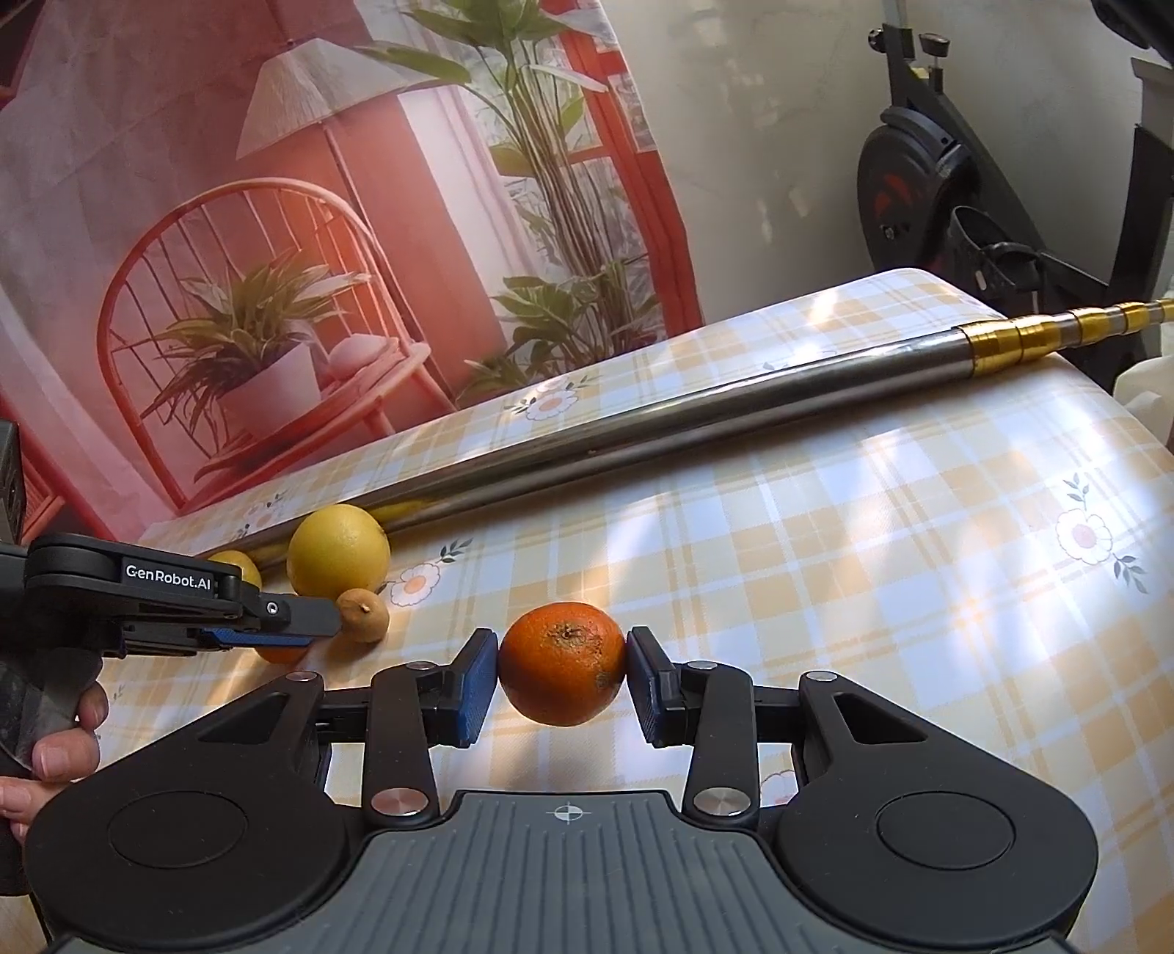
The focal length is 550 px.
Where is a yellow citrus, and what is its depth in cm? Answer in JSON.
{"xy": [338, 552], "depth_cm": 26.2}
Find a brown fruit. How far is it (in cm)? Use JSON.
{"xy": [364, 616], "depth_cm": 24.9}
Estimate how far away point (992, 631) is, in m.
0.146
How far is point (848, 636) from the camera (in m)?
0.173
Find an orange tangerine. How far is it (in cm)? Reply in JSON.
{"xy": [564, 662], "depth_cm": 12.8}
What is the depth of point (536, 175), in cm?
68.6
